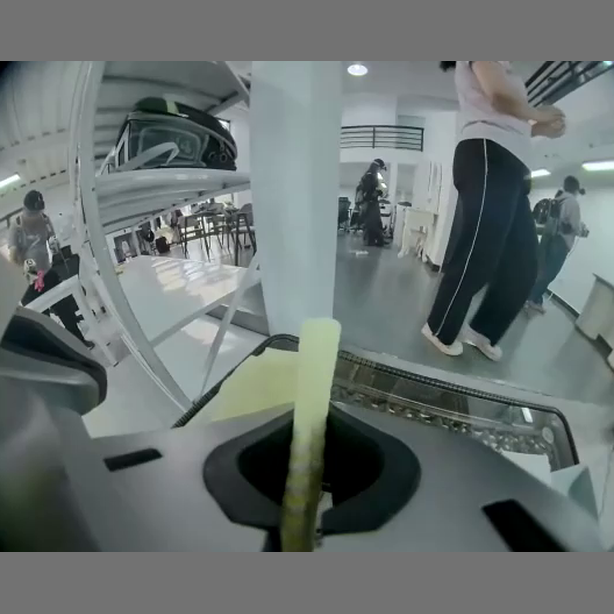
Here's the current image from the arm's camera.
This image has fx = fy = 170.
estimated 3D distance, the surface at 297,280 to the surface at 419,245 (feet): 9.1
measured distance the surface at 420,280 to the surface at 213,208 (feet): 11.2
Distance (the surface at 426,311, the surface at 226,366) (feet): 5.2
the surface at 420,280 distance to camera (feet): 6.0
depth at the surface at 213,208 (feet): 9.0
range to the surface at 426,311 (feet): 4.4
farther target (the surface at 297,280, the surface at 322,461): surface at 297,280
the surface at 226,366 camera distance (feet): 3.0
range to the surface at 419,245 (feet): 8.1
